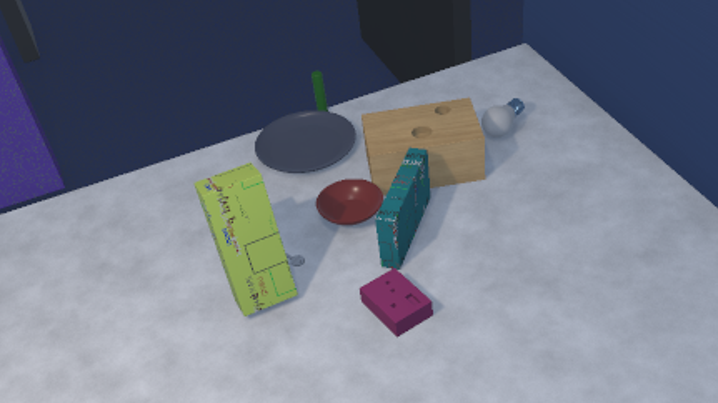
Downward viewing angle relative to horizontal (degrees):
40
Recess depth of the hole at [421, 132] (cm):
1.3
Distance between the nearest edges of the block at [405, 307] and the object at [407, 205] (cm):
2.3
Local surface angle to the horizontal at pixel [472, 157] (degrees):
90
